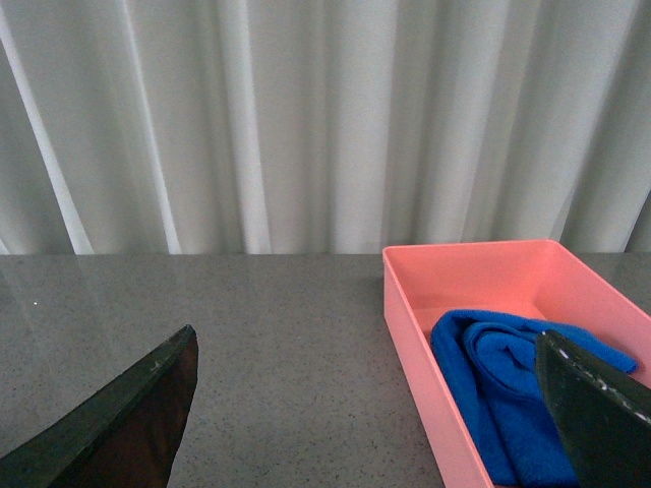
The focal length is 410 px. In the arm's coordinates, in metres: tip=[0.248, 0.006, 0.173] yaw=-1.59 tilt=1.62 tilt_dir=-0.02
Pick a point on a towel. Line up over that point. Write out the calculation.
Towel: pixel (509, 391)
Where the gripper would land: below the image
Offset right in the image ≈ 0.164 m
Offset up in the image ≈ 0.201 m
Image right, in the arm's axes = (cos(yaw), sin(yaw)) = (cos(-1.59), sin(-1.59)) = (-0.019, -1.000)
Image up, in the arm's axes = (-sin(yaw), cos(yaw)) = (1.000, -0.019)
Move = offset right × image right + offset up × image up = 0.164 × (-0.019, -1.000) + 0.201 × (1.000, -0.019) = (0.198, -0.168) m
Goal = tip + move = (0.248, 0.006) + (0.198, -0.168) = (0.446, -0.162) m
Distance to move = √(0.198² + (-0.168)²) = 0.260 m
Lined up already (within 0.02 m)? 0.260 ≥ 0.02, so no
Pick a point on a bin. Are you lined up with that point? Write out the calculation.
Bin: pixel (408, 336)
Where the gripper would land: below the image
Offset right in the image ≈ 0.077 m
Offset up in the image ≈ 0.263 m
Image right, in the arm's axes = (cos(yaw), sin(yaw)) = (cos(-1.59), sin(-1.59)) = (-0.019, -1.000)
Image up, in the arm's axes = (-sin(yaw), cos(yaw)) = (1.000, -0.019)
Move = offset right × image right + offset up × image up = 0.077 × (-0.019, -1.000) + 0.263 × (1.000, -0.019) = (0.262, -0.082) m
Goal = tip + move = (0.248, 0.006) + (0.262, -0.082) = (0.510, -0.076) m
Distance to move = √(0.262² + (-0.082)²) = 0.275 m
Lined up (within 0.02 m)? 0.275 ≥ 0.02, so no
